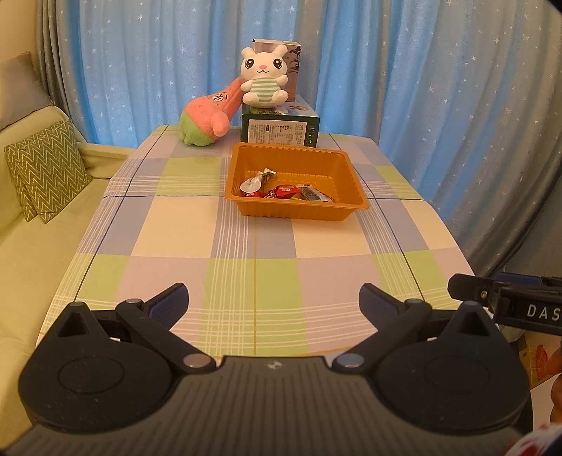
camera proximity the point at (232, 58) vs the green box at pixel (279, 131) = green box at pixel (279, 131)
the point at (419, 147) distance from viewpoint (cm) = 91.5
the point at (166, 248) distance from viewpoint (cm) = 43.4
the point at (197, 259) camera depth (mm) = 426
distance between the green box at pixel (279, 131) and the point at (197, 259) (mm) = 404
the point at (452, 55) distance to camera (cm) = 63.1
